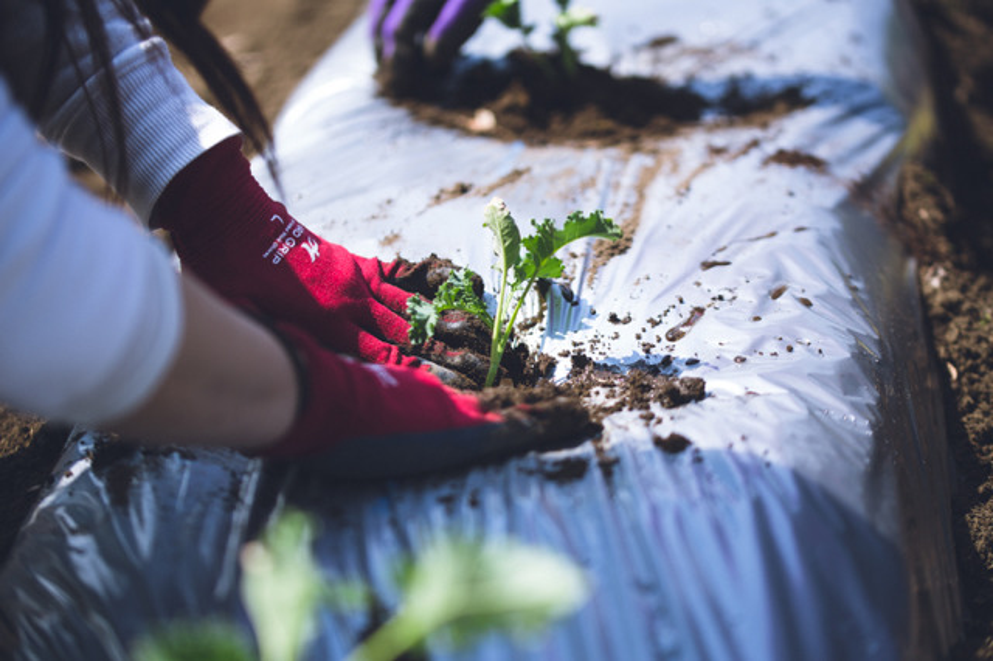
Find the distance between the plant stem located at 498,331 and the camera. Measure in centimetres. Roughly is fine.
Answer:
55 cm
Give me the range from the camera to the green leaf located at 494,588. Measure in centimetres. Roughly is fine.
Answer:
30 cm
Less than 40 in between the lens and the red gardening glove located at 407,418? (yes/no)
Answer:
Yes
